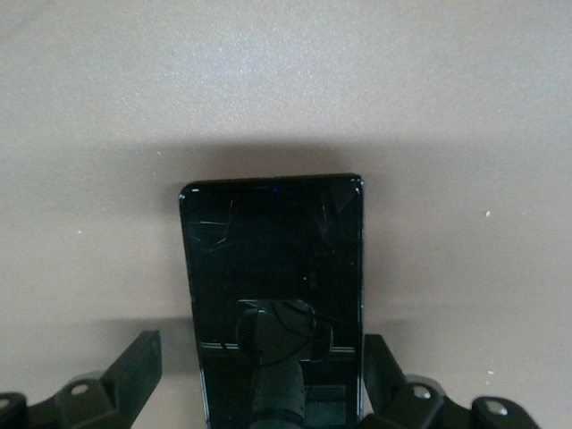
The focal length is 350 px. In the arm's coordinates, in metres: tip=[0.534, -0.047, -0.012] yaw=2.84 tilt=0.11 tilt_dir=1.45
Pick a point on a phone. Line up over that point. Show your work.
Phone: pixel (273, 286)
Where the gripper would land: (265, 341)
Error right in the picture ≈ 0.004 m
Error up in the picture ≈ 0.037 m
Picture right, in the arm's axes = (cos(yaw), sin(yaw)) = (cos(2.84), sin(2.84)) = (-0.955, 0.297)
Picture up, in the arm's axes = (-sin(yaw), cos(yaw)) = (-0.297, -0.955)
Move = error right * picture right + error up * picture up = 0.004 * (-0.955, 0.297) + 0.037 * (-0.297, -0.955) = (-0.015, -0.034) m
New position = tip + move = (0.534, -0.047) + (-0.015, -0.034) = (0.519, -0.081) m
Length of the move = sqrt((-0.015)^2 + (-0.034)^2) = 0.037 m
Lined up before moving (within 0.02 m)? 0.037 >= 0.02, so no
